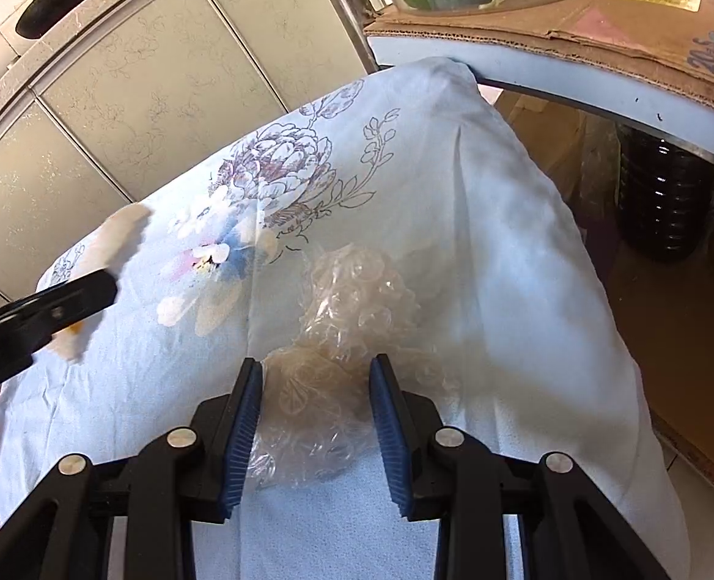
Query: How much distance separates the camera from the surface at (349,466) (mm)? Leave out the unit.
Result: 127
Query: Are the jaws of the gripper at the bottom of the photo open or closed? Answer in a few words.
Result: Open
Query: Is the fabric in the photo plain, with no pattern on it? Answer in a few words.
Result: No, it has flowers
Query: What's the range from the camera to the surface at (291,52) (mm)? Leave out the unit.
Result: 705
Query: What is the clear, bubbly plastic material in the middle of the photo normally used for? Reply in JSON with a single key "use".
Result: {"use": "cushioning and protecting fragile items during packing or shipping"}
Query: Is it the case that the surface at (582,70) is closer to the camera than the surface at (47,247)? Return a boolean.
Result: true
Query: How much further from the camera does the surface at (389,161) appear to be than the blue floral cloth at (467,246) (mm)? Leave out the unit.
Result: 58
